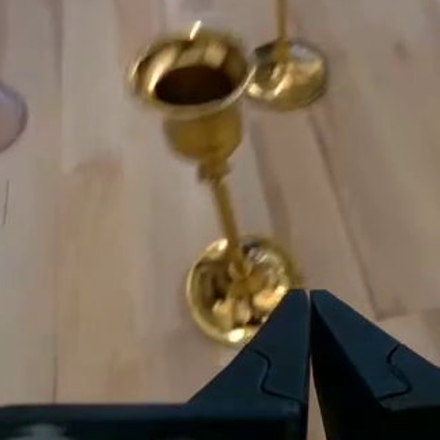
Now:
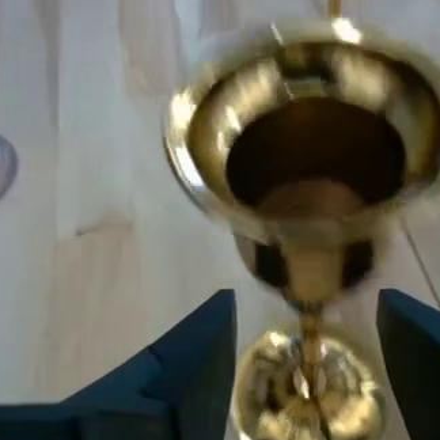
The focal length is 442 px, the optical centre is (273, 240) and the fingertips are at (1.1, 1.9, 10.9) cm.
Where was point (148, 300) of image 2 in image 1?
[132, 220]
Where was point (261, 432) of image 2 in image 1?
[214, 316]
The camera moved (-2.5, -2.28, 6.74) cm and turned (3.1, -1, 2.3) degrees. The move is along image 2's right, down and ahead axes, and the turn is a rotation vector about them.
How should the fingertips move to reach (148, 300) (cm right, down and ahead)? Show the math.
In image 1: (132, 220)
Lens distortion: small
Without the rotation = (132, 220) rotated by (-3.1, 1, -2.3) degrees = (140, 249)
Shift in y = 249 - 300 = -51 px
Pixels from centre = 249 - 240 = 9 px
Depth = (focal length * move down - pixels from centre * move ahead) / shift = (442 * (-2.28) - 9 * 6.74) / (-51) = (-1007.76 - 60.66) / (-51) = -1068.42 / (-51) = 20.9 cm
Right of the camera = (x - centre x) * depth / focal length = (148 - 273) * 20.9 / 442 = -5.9 cm
Down from the camera = (y - centre y) * depth / focal length = (300 - 240) * 20.9 / 442 = 2.8 cm
From the fingertips = (right, down, depth) - fingertips = (-5.9, 2.8, 20.9) - (1.1, 1.9, 10.9) = (-7.0, 0.9, 10.0) cm
Between the fingers? no
